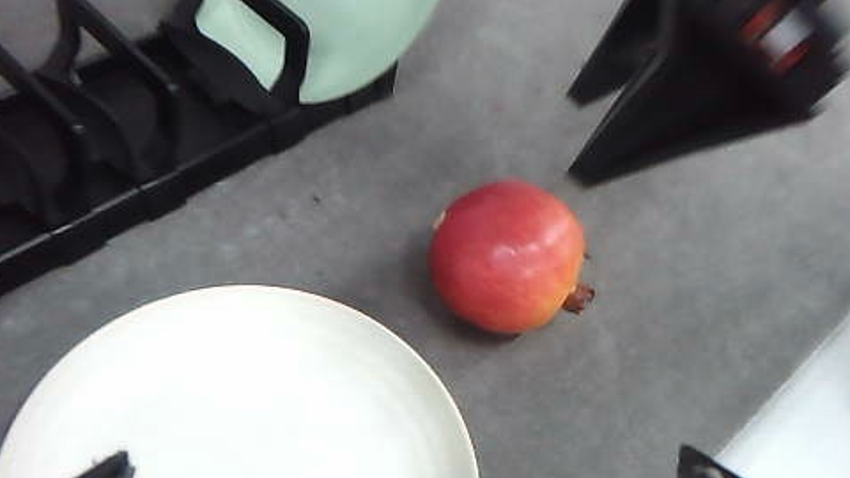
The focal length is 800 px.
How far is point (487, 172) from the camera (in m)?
0.524
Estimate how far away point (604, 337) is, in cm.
46.0
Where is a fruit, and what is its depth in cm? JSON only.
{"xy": [509, 245], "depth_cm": 40.6}
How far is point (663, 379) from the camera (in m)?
0.449
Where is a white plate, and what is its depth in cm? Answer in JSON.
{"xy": [296, 441], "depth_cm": 38.4}
